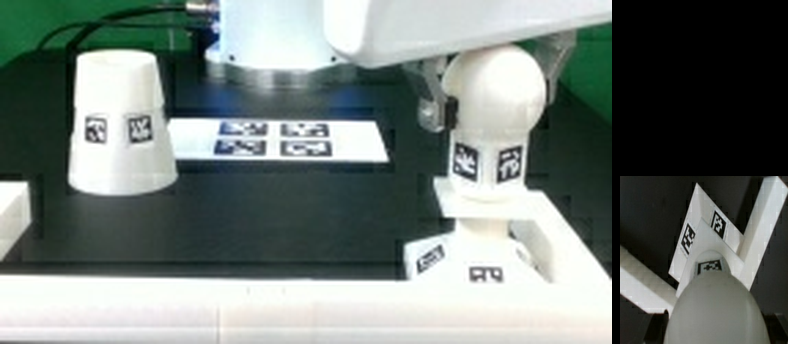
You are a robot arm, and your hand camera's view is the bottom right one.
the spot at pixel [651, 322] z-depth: 8.3 cm
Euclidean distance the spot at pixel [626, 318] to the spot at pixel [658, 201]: 12.4 cm
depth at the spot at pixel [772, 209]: 15.2 cm
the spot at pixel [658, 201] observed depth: 17.0 cm
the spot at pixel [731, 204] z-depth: 17.7 cm
